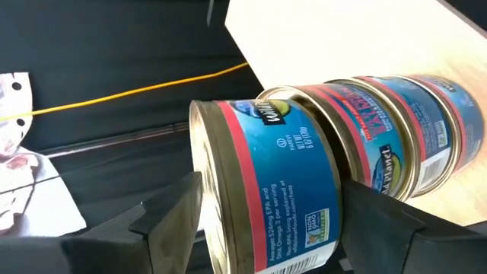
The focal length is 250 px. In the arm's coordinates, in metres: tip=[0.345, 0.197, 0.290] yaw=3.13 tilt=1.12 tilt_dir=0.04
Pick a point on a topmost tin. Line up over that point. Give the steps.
Topmost tin: pixel (265, 199)
Going straight down, the gripper lands at: (460, 129)
Gap right in the picture ≈ 0.019 m, after correcting for the viewing angle (in raw pixels, the point is left of the landing spot)
Gap up in the picture ≈ 0.007 m, after correcting for the viewing angle (in raw pixels, the point is below the landing spot)
Picture right, in the arm's axes = (cos(yaw), sin(yaw)) = (cos(3.13), sin(3.13)) = (-1.000, 0.012)
Picture up, in the arm's axes = (-sin(yaw), cos(yaw)) = (-0.012, -1.000)
Move = gap right × picture right + gap up × picture up = 0.019 × (-1.000, 0.012) + 0.007 × (-0.012, -1.000) = (-0.019, -0.007) m
Goal = tip + move = (0.345, 0.197) + (-0.019, -0.007) = (0.326, 0.190) m
Distance to move = √((-0.019)² + (-0.007)²) = 0.02025 m
Lined up to begin with (within 0.02 m)? 0.02025 ≥ 0.02, so no
